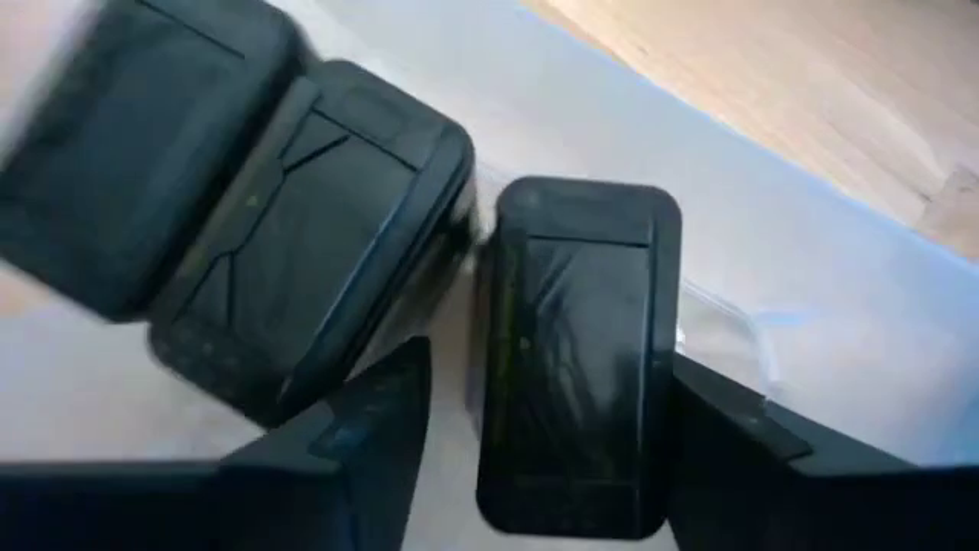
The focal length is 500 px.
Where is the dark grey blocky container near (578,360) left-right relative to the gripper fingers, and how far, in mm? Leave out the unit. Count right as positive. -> +5
